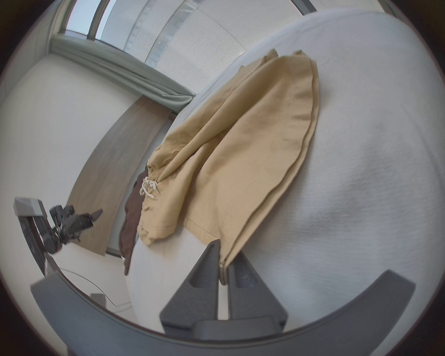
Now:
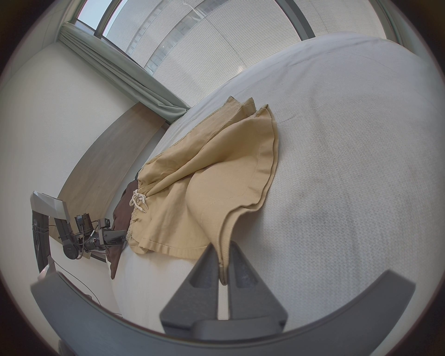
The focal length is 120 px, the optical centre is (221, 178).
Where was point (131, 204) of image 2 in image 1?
[142, 192]
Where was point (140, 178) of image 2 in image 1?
[149, 163]
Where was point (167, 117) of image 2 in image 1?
[173, 107]
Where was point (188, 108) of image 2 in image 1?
[194, 95]
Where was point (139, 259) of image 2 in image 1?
[152, 253]
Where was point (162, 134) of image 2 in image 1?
[170, 123]
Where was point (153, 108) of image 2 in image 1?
[158, 99]
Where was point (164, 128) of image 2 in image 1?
[171, 118]
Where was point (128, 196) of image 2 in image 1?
[139, 186]
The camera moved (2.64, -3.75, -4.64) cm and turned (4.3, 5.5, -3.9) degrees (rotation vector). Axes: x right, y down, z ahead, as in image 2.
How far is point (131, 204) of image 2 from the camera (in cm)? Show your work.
In image 1: (142, 192)
Lens distortion: too large to triangulate
Estimated depth: about 36.0 cm
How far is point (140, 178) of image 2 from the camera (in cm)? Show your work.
In image 1: (149, 163)
Lens distortion: too large to triangulate
Estimated depth: about 35.0 cm
